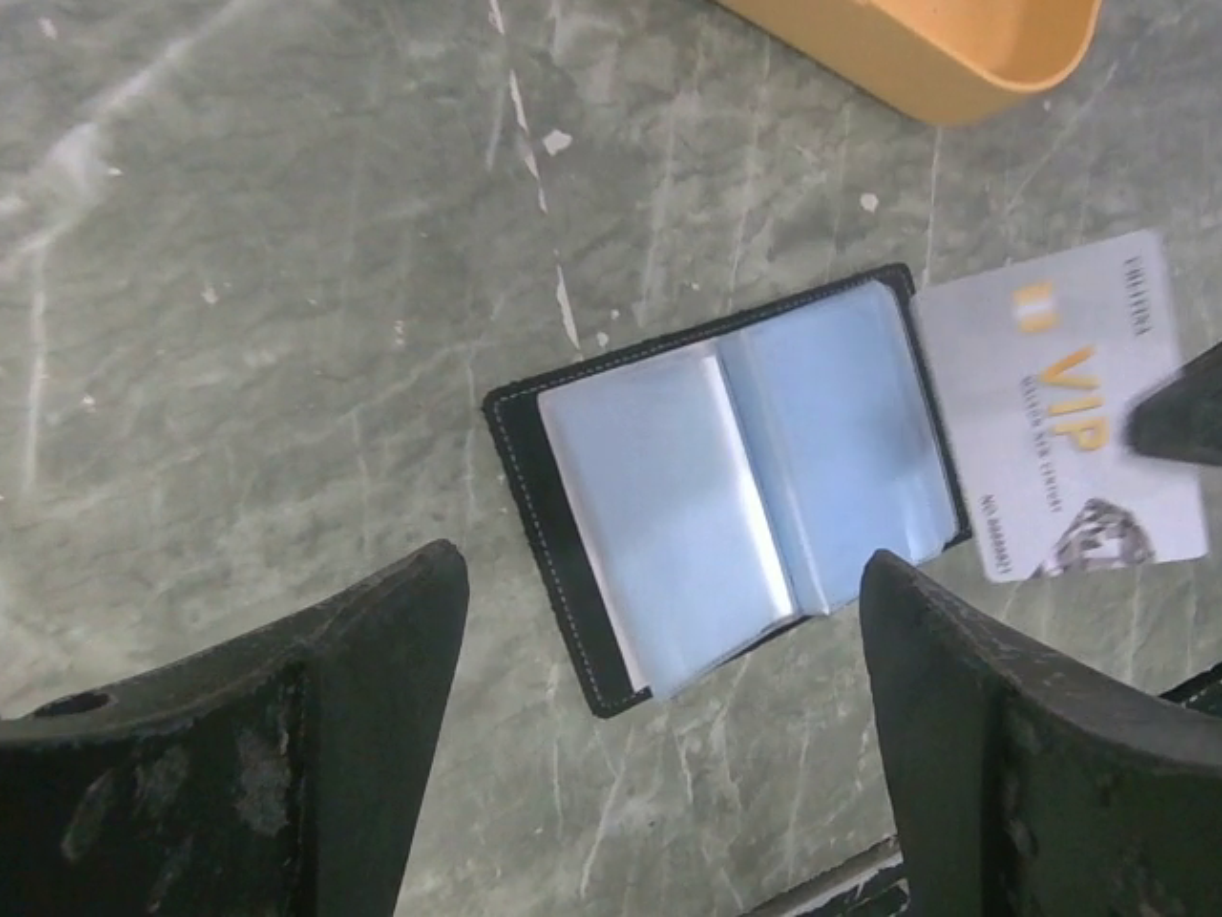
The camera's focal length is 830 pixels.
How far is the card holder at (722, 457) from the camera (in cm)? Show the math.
Physical size ≈ 10.1 cm
Edges: (692, 330), (791, 625)
Apparent size = √((791 - 692)² + (625 - 330)²) = 311 px
Depth = focal length × physical size / apparent size = 830 × 10.1 / 311 = 27.0 cm
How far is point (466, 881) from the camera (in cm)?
23.8
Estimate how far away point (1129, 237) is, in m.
0.181
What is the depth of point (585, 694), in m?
0.250
